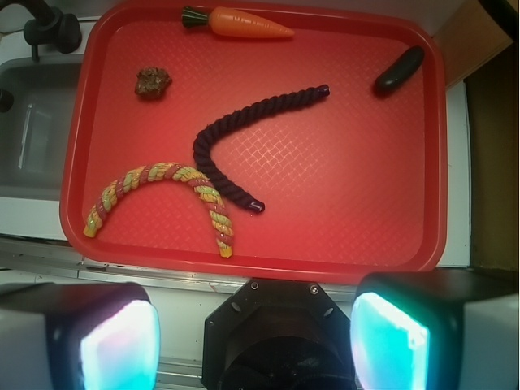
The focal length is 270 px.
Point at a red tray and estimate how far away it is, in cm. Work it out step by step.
Position in the image: (349, 219)
Edges: (72, 124), (446, 157)
Apparent size = √((446 - 72)² + (157 - 124)²) = 375 px
Real size ≈ 41.1 cm
Depth = focal length · real size / apparent size = 270 · 41.1 / 375 = 29.6 cm
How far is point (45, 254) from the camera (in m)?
0.298
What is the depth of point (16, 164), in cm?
31.3
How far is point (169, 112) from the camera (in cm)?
29.9
